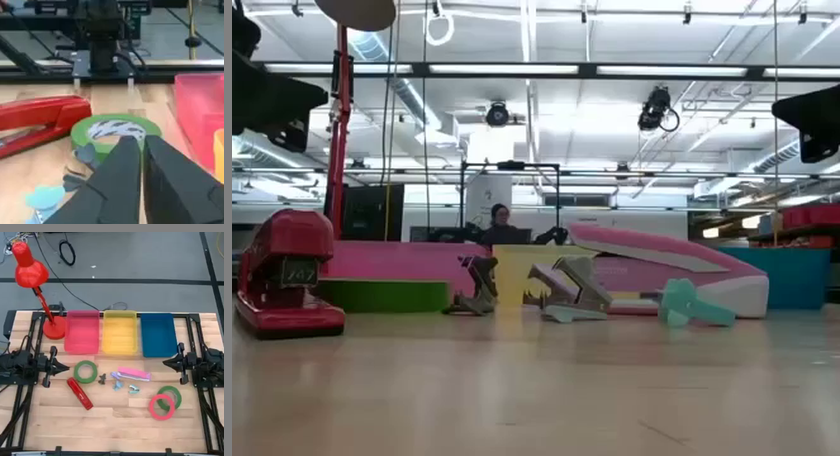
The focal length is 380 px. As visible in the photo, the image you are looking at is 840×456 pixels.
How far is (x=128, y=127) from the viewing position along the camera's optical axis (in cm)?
53.6

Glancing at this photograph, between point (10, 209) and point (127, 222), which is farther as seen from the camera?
point (10, 209)

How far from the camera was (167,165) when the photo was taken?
8.4 centimetres

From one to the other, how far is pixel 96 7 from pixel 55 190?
0.293 meters

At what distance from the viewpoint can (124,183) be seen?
74 mm

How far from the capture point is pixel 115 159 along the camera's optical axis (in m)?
0.087

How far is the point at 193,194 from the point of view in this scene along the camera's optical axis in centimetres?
7.1

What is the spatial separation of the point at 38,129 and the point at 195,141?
0.214 metres

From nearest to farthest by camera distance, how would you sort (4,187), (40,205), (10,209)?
1. (40,205)
2. (10,209)
3. (4,187)

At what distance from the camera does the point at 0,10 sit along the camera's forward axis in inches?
48.47

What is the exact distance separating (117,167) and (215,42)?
15.362ft

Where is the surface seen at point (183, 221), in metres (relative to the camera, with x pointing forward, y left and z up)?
(0.069, -0.013, -0.019)

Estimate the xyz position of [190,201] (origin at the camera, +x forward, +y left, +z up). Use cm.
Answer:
(6.9, -1.4, -1.6)

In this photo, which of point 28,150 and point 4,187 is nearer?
point 4,187

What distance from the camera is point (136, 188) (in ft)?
0.240

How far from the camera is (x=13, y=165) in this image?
47.0 cm

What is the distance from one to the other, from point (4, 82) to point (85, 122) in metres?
0.302

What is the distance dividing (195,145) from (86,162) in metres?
0.167

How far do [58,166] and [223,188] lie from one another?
407 mm

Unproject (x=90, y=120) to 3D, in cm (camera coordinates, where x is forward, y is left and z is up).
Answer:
(53.8, 3.2, -1.1)

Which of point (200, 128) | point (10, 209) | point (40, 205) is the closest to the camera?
point (40, 205)

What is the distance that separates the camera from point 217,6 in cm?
617.6
